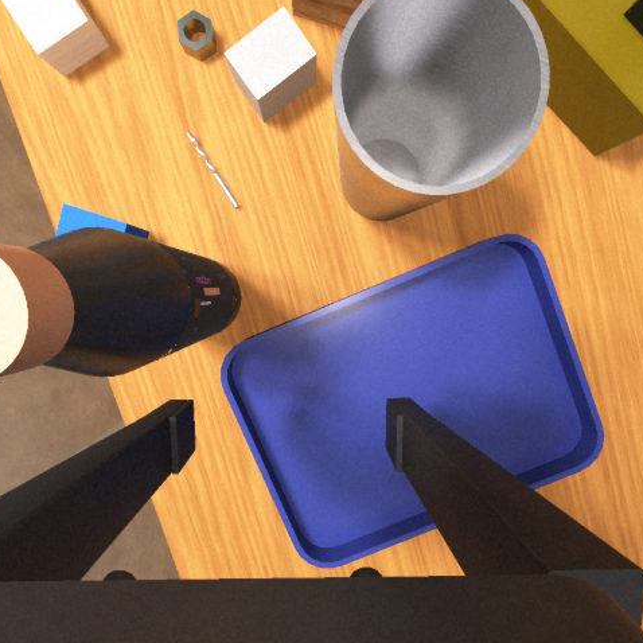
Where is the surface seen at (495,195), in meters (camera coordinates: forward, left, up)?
(0.214, -0.112, 0.081)

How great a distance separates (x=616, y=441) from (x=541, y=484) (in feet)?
0.221

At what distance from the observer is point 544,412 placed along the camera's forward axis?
0.740 ft

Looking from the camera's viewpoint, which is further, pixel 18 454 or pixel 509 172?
pixel 18 454

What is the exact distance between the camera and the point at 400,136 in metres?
0.200

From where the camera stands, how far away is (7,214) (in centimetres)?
54.0

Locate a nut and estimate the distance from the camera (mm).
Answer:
[194, 27], 196 mm

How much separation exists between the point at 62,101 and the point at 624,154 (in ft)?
1.163

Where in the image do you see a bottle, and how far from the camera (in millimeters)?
[97,301], 87 millimeters

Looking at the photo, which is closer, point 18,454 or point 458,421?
point 458,421

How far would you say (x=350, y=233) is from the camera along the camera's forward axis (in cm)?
21.4

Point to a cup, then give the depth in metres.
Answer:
(435, 89), 0.158 metres

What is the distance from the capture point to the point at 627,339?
22.5 cm

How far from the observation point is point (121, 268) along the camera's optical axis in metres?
0.096

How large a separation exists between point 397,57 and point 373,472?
23.2 cm

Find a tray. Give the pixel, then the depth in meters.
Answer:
(431, 351), 0.220 meters

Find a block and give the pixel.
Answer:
[273, 65]

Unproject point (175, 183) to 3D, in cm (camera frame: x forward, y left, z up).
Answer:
(20.8, 9.3, 8.7)

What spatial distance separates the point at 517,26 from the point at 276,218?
0.141m

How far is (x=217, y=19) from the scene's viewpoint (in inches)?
7.87

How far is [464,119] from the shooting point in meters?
0.156
